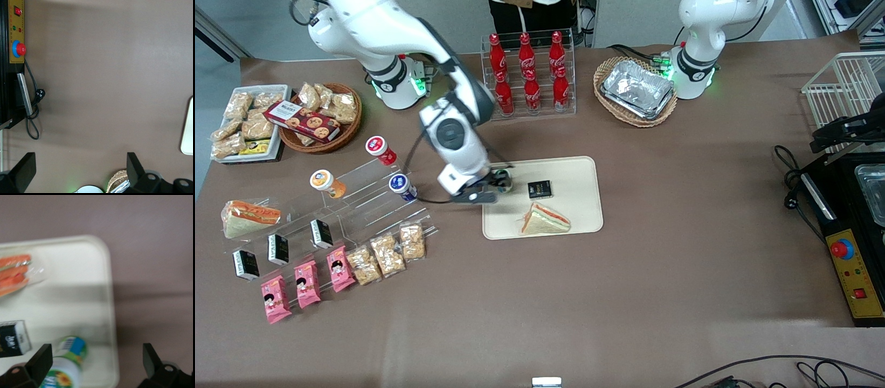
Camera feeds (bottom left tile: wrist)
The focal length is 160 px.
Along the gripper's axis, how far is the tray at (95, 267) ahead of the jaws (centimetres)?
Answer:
9.9 centimetres
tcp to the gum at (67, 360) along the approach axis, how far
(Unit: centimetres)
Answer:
4.7 centimetres
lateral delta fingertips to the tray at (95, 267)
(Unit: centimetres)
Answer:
1.2 centimetres to the left
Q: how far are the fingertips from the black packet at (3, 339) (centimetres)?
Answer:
18.0 centimetres
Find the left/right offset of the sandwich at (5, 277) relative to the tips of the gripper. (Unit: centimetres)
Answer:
13.4 centimetres to the left
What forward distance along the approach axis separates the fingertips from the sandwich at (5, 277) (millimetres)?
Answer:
65 millimetres
